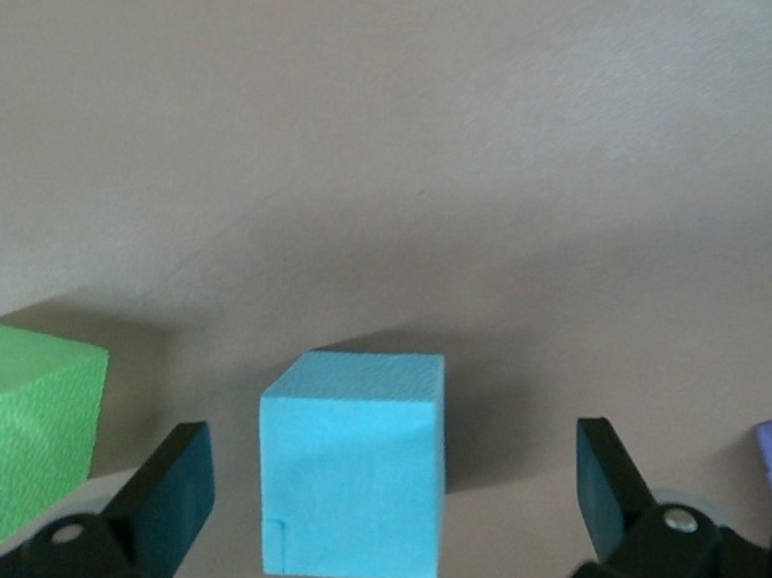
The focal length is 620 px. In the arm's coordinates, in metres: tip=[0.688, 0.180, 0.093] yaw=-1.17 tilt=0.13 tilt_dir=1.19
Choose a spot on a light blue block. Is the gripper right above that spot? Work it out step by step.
Light blue block: pixel (353, 423)
Spot straight below the gripper: (432, 337)
Error right in the image ≈ -0.021 m
Error up in the image ≈ -0.015 m
Image right, in the arm's axes = (cos(yaw), sin(yaw)) = (cos(-1.17), sin(-1.17)) = (0.390, -0.921)
Image up, in the arm's axes = (-sin(yaw), cos(yaw)) = (0.921, 0.390)
Move = error right × image right + error up × image up = -0.021 × (0.390, -0.921) + (-0.015) × (0.921, 0.390) = (-0.022, 0.013) m
Target = tip + move = (0.688, 0.180) + (-0.022, 0.013) = (0.666, 0.193) m
Distance to move = √((-0.022)² + 0.013²) = 0.026 m
Lined up (within 0.02 m)? 0.026 ≥ 0.02, so no
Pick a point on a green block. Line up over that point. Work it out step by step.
Green block: pixel (10, 398)
Spot straight below the gripper: (432, 337)
Error right in the image ≈ -0.148 m
Error up in the image ≈ -0.011 m
Image right, in the arm's axes = (cos(yaw), sin(yaw)) = (cos(-1.17), sin(-1.17)) = (0.390, -0.921)
Image up, in the arm's axes = (-sin(yaw), cos(yaw)) = (0.921, 0.390)
Move = error right × image right + error up × image up = -0.148 × (0.390, -0.921) + (-0.011) × (0.921, 0.390) = (-0.068, 0.132) m
Target = tip + move = (0.688, 0.180) + (-0.068, 0.132) = (0.620, 0.312) m
Distance to move = √((-0.068)² + 0.132²) = 0.148 m
Already lined up (within 0.02 m)? 0.148 ≥ 0.02, so no
